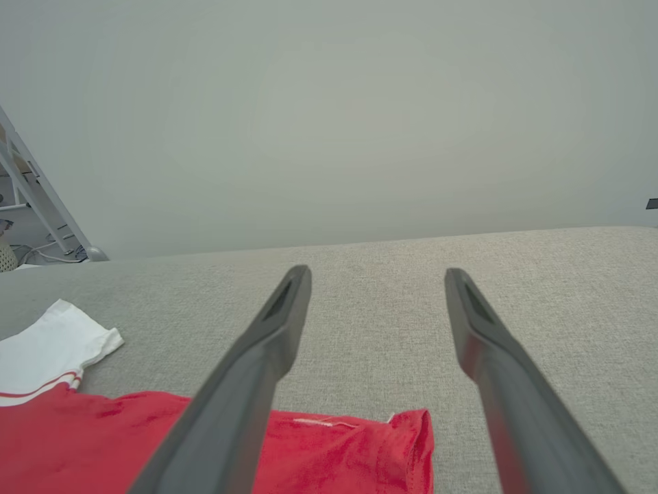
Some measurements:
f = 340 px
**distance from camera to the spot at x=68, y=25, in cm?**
It's roughly 54.1 cm from the lens.

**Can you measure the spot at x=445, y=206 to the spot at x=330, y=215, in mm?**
~211 mm

